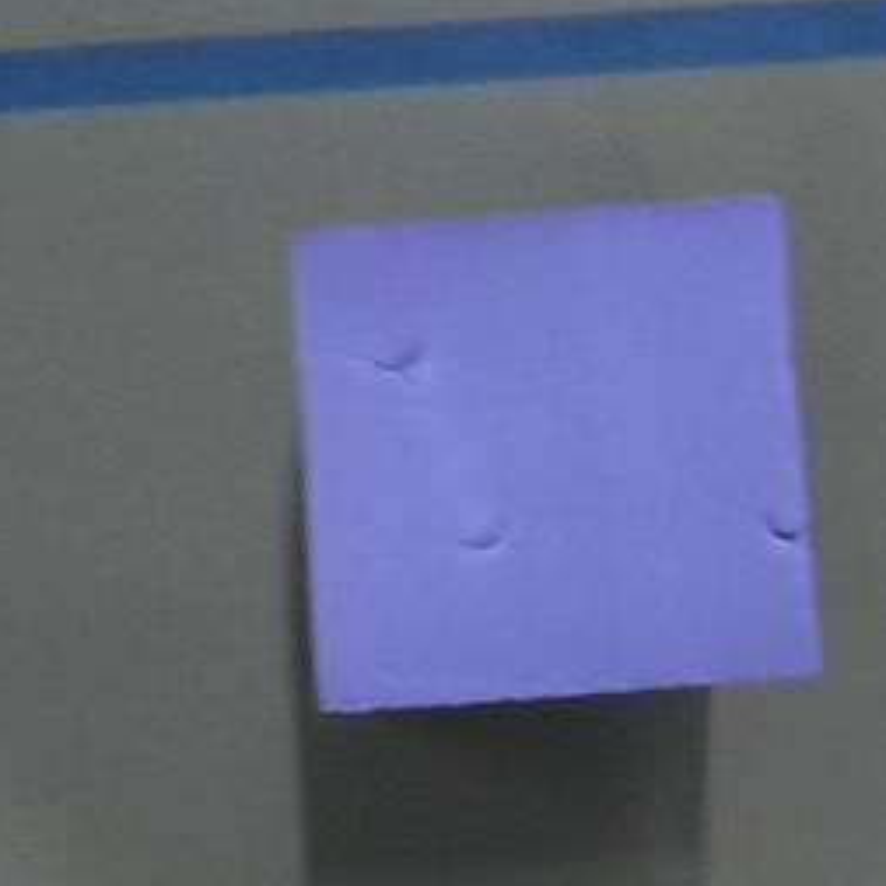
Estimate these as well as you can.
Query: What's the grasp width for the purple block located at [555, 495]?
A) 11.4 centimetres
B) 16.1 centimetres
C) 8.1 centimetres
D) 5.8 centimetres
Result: D
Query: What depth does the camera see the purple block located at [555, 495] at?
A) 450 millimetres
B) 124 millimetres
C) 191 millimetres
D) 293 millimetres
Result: C
